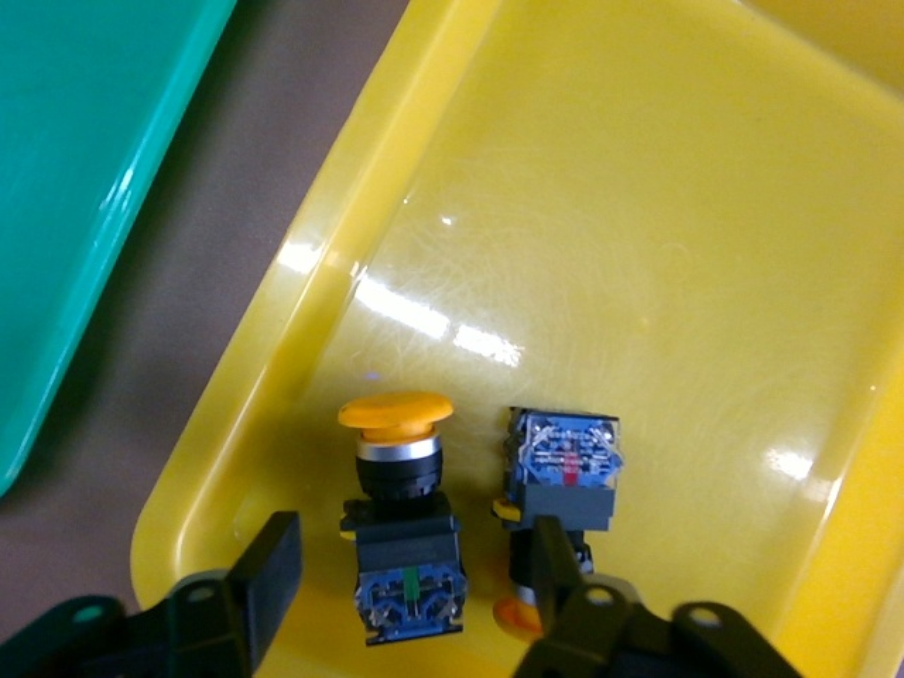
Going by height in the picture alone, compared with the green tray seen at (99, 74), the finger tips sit lower.
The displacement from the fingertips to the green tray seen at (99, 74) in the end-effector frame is 5 in to the left, 6 in up and 2 in forward.
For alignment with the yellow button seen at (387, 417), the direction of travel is left.
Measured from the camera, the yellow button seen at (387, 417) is 7 in away.
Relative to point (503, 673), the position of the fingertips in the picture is higher.
